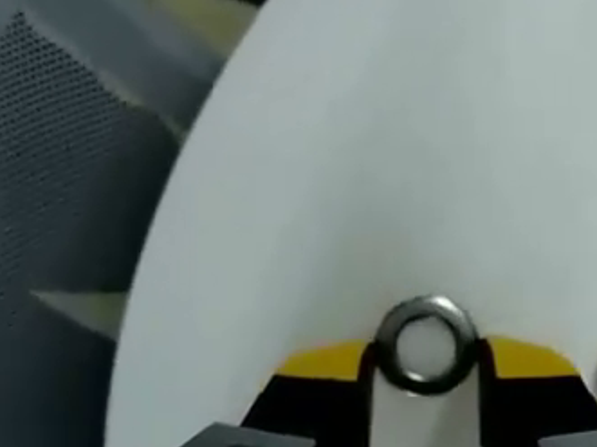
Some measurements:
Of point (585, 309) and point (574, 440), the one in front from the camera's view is point (574, 440).
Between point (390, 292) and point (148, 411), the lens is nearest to point (390, 292).
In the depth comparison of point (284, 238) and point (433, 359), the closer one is point (433, 359).
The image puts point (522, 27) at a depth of 141mm.
